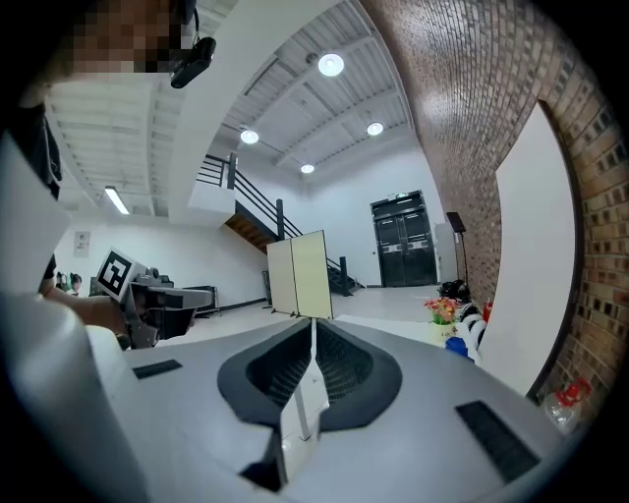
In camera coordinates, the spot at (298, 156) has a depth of 617.5 cm.
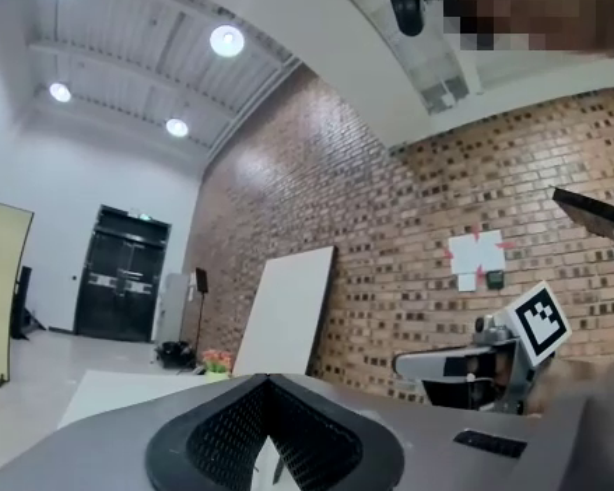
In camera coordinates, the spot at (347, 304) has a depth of 157.6 cm.
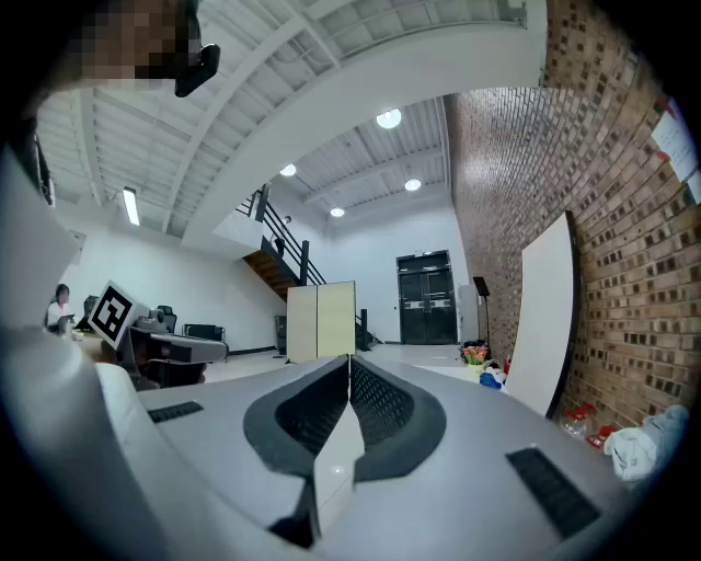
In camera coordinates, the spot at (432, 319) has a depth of 542.3 cm.
